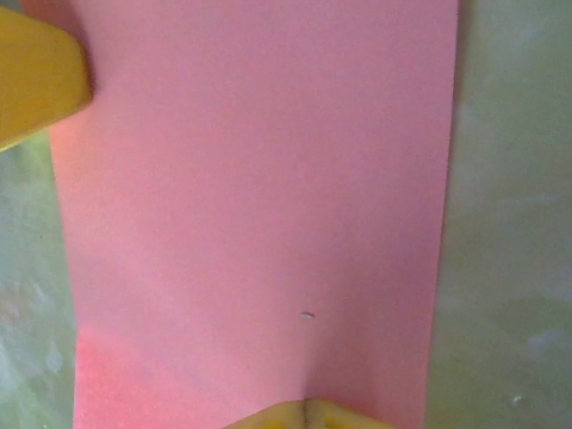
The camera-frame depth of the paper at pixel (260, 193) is 8.5 centimeters.
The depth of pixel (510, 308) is 6.5 centimeters.
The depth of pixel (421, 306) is 7.3 centimeters.
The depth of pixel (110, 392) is 13.5 centimeters.
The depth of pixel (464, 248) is 6.7 centimeters.
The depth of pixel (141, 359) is 12.2 centimeters.
